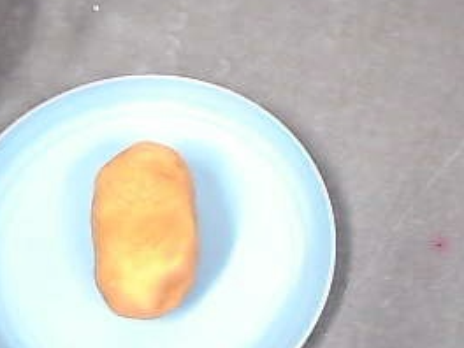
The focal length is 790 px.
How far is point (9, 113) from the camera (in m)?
0.467
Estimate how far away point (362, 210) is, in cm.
42.7
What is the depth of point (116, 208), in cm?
37.3
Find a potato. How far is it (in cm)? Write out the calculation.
Position in the image: (145, 229)
Edge pixels: (145, 141), (145, 319)
Span in the image = 319 − 141 = 178 px
True span ≈ 8.8 cm
Distance = focal length × true span / span in the image = 790 × 8.8 / 178 = 39.1 cm
